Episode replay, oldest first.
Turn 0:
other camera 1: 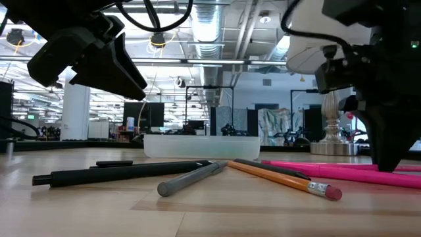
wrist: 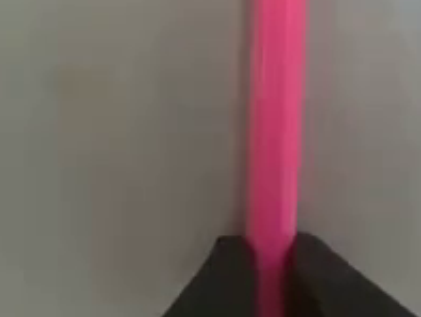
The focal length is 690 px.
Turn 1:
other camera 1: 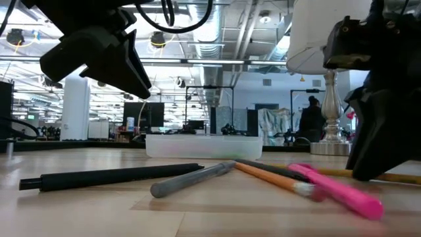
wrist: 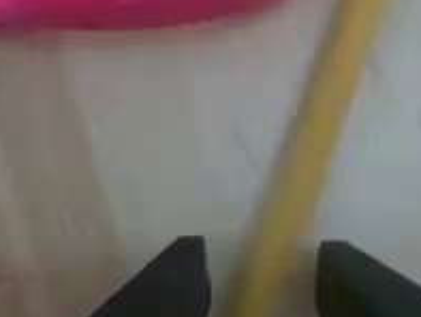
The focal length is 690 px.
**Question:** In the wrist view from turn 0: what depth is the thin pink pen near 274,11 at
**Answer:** Approximately 9.9 centimeters

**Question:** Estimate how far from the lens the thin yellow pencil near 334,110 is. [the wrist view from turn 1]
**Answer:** Approximately 11.2 centimeters

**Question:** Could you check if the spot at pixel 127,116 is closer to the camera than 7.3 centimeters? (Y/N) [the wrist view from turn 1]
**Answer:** N

